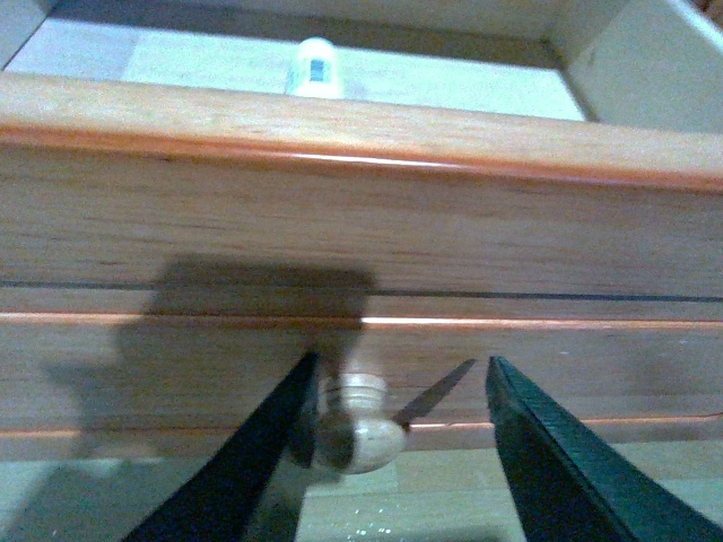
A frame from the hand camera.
camera-nearest of point (x=182, y=386) and point (x=168, y=58): point (x=182, y=386)
the knob at (x=356, y=420) to point (x=338, y=359) dist (mm): 15
the knob at (x=356, y=420) depth (mm): 105
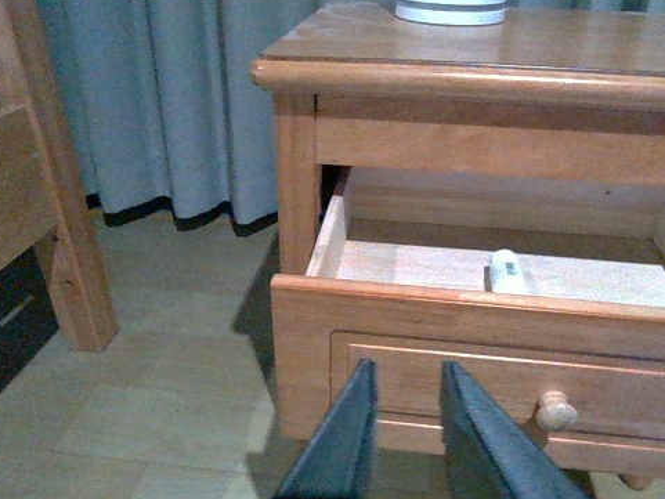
camera-nearest of the drawer at (x=535, y=361) and point (x=51, y=307): drawer at (x=535, y=361)
the drawer at (x=535, y=361) to the bottle at (x=506, y=272) dist (mm): 157
the bottle at (x=506, y=272) depth (mm): 482
